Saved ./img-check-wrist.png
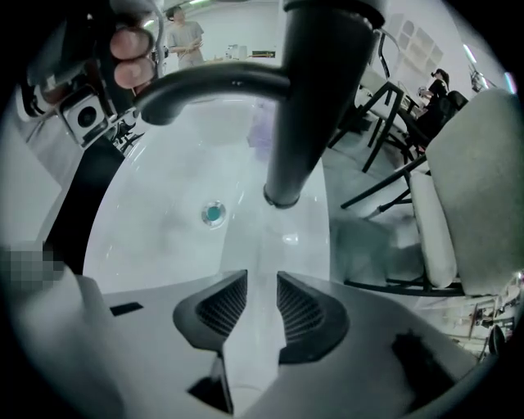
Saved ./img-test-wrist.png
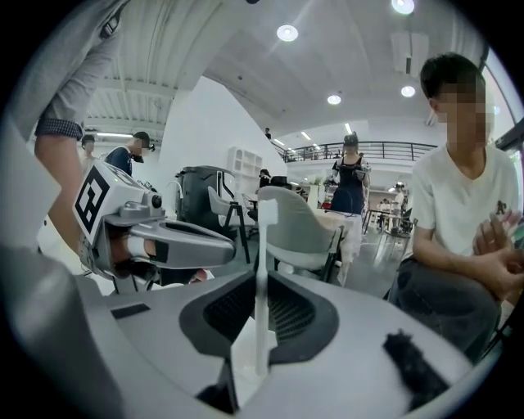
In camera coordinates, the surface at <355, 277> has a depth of 114 cm.
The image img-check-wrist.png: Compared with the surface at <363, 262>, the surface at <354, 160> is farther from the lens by 26 cm.
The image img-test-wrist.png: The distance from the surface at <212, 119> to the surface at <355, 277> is 378 cm.
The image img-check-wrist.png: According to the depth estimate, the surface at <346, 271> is 58 cm from the camera.
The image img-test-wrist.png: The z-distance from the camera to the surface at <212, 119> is 230 cm.
